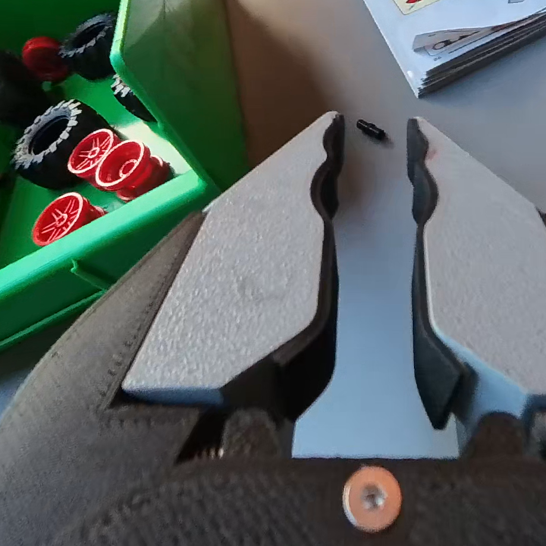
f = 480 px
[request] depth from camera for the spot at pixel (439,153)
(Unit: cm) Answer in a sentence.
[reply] The z-distance from the camera to the spot at pixel (439,153) is 10.3 centimeters.
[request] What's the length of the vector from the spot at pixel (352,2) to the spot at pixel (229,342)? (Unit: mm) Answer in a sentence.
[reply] The distance from the spot at pixel (352,2) to the spot at pixel (229,342) is 274 millimeters.
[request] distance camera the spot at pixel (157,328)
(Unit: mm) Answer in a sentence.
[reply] From the viewpoint of this photo, the spot at pixel (157,328) is 81 millimeters away.
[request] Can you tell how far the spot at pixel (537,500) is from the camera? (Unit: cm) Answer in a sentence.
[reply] The distance from the camera to the spot at pixel (537,500) is 5.1 centimeters.
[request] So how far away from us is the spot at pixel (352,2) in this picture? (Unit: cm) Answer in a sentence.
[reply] The distance between the lens and the spot at pixel (352,2) is 27.4 centimeters.
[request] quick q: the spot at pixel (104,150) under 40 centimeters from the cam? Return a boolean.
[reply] true
